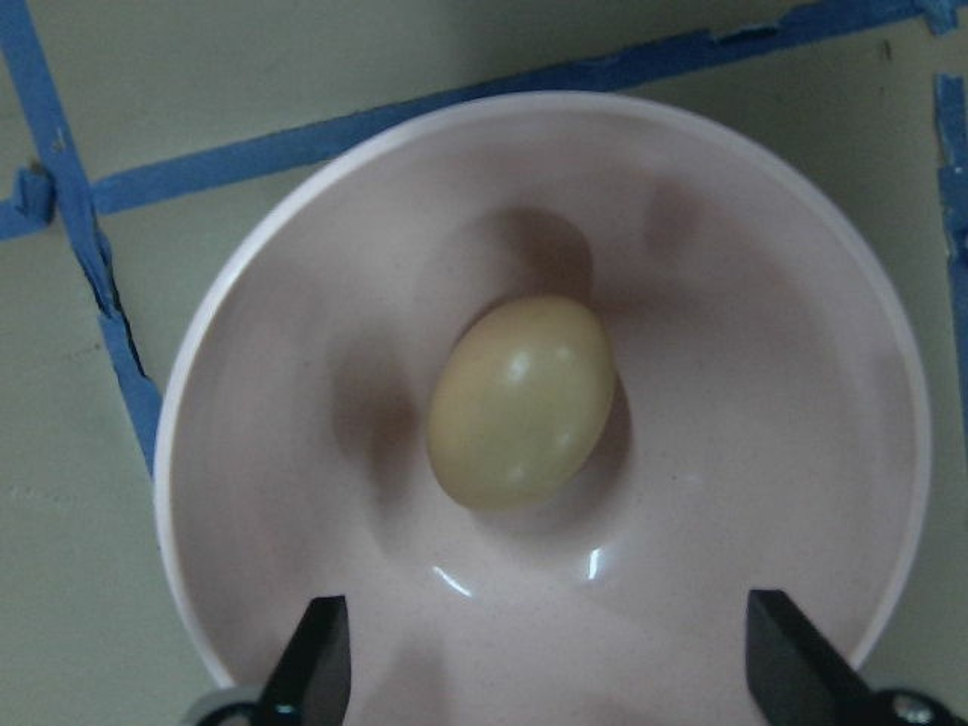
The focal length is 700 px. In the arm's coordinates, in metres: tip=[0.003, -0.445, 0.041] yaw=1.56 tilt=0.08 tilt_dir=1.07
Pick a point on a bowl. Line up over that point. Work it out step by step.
Bowl: at (761, 460)
Where the gripper would land: (523, 549)
Offset right in the image ≈ 0.062 m
Offset up in the image ≈ 0.028 m
Image right, in the arm's axes = (cos(yaw), sin(yaw)) = (cos(1.56), sin(1.56)) = (0.011, 1.000)
Image up, in the arm's axes = (-sin(yaw), cos(yaw)) = (-1.000, 0.011)
Move = offset right × image right + offset up × image up = 0.062 × (0.011, 1.000) + 0.028 × (-1.000, 0.011) = (-0.027, 0.062) m
New position = tip + move = (0.003, -0.445) + (-0.027, 0.062) = (-0.024, -0.383) m
Distance to move = √((-0.027)² + 0.062²) = 0.068 m
Lined up already (within 0.02 m)? 0.068 ≥ 0.02, so no
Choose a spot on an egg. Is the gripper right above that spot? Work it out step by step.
Egg: at (525, 384)
Where the gripper would land: (523, 549)
Offset right in the image ≈ -0.002 m
Offset up in the image ≈ 0.051 m
Image right, in the arm's axes = (cos(yaw), sin(yaw)) = (cos(1.56), sin(1.56)) = (0.011, 1.000)
Image up, in the arm's axes = (-sin(yaw), cos(yaw)) = (-1.000, 0.011)
Move = offset right × image right + offset up × image up = -0.002 × (0.011, 1.000) + 0.051 × (-1.000, 0.011) = (-0.051, -0.001) m
New position = tip + move = (0.003, -0.445) + (-0.051, -0.001) = (-0.048, -0.446) m
Distance to move = √((-0.051)² + (-0.001)²) = 0.051 m
Lined up (within 0.02 m)? 0.051 ≥ 0.02, so no
